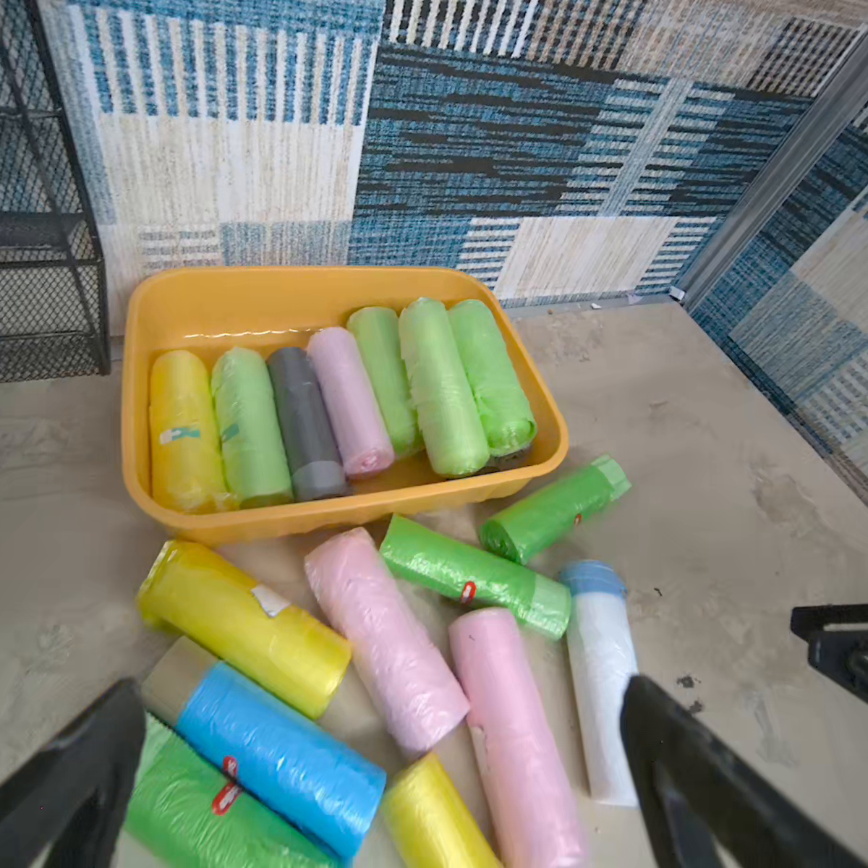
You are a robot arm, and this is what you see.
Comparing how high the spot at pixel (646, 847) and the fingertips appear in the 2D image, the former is lower.
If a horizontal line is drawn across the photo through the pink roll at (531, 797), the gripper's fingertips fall above it.
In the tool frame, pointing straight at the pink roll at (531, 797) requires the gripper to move down.
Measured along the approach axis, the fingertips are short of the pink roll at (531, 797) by 3.7 inches.
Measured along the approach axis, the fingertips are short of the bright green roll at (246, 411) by 11.1 inches.
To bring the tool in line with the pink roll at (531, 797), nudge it right.
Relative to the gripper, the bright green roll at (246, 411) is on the left.
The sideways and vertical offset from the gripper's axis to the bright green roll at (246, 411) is 4.3 inches left and 3.1 inches down.
